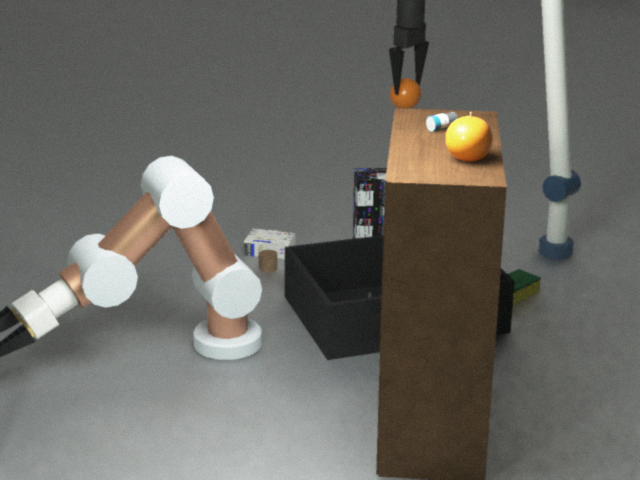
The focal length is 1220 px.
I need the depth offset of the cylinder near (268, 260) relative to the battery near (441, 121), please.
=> Roughly 0.73 metres.
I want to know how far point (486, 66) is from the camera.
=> Roughly 4.46 metres.
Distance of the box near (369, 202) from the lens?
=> Roughly 2.83 metres.
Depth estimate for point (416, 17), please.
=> Roughly 2.94 metres.
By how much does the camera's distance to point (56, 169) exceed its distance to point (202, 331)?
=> Roughly 0.97 metres.
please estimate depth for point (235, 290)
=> Roughly 2.36 metres.
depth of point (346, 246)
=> Roughly 2.66 metres.
